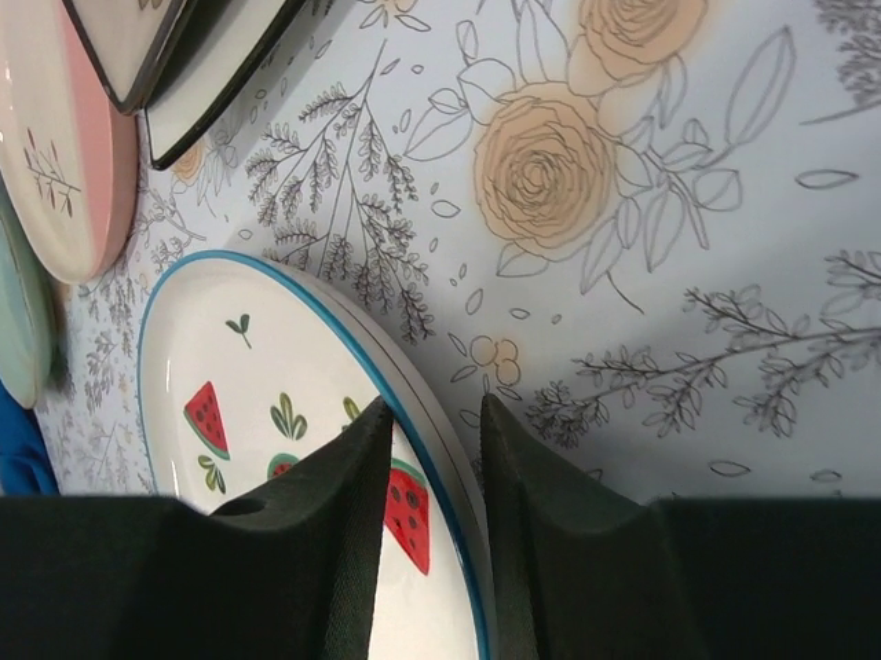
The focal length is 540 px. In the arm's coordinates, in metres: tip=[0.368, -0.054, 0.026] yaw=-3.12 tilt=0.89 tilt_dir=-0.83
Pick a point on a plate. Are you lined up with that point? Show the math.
Plate: at (295, 374)
Spot straight below the gripper: (435, 405)
Error right in the image ≈ -0.072 m
Error up in the image ≈ -0.007 m, after correcting for the viewing angle (in raw pixels, the point is above the landing spot)
Image right, in the arm's axes = (cos(yaw), sin(yaw)) = (cos(-3.12), sin(-3.12)) = (-1.000, -0.022)
Image up, in the arm's axes = (-sin(yaw), cos(yaw)) = (0.022, -1.000)
Move = error right · image right + error up · image up = -0.072 · (-1.000, -0.022) + (-0.007) · (0.022, -1.000) = (0.072, 0.009) m
New position = tip + move = (0.368, -0.054) + (0.072, 0.009) = (0.440, -0.045) m
Distance to move = √(0.072² + 0.009²) = 0.073 m
Lined up (within 0.02 m)? 0.073 ≥ 0.02, so no
